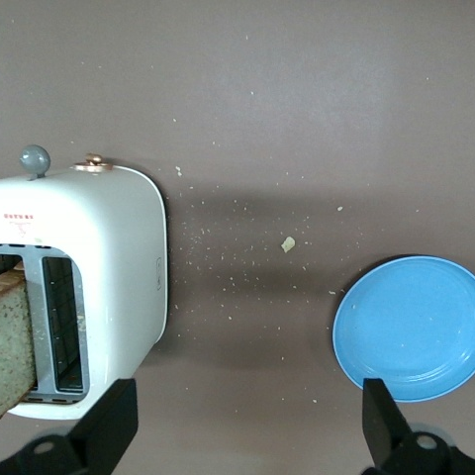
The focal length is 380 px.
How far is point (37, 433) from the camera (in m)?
0.552
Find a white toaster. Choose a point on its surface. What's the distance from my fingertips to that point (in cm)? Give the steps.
Where the fingertips would meet: pixel (251, 386), depth ≈ 16.4 cm
White toaster: pixel (105, 256), depth ≈ 31.7 cm
Ahead = object depth − fingertip depth = 31.7 − 16.4 = 15.3 cm
Right of the fingertips ≈ -13.1 cm
Down from the fingertips ≈ -5.0 cm
Total distance = √(ahead² + right² + down²) = √(15.3² + (-13.1)² + (-5.0)²) = 20.8 cm
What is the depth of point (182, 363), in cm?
51.5
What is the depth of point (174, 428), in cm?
54.2
